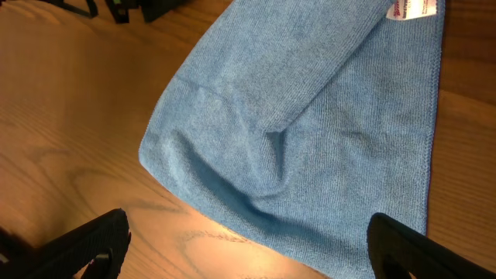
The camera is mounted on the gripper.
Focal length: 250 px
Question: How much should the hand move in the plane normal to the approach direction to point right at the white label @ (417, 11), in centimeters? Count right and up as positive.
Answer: [+13.9, +8.1]

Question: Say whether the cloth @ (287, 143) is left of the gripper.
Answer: Nope

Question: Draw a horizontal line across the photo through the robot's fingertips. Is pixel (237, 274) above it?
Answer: Nope

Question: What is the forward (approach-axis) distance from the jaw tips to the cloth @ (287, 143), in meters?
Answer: 0.153

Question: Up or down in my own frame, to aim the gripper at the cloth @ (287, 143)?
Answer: down

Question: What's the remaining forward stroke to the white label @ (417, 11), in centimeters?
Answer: 15.7

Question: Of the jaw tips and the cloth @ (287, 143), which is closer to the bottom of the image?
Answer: The jaw tips

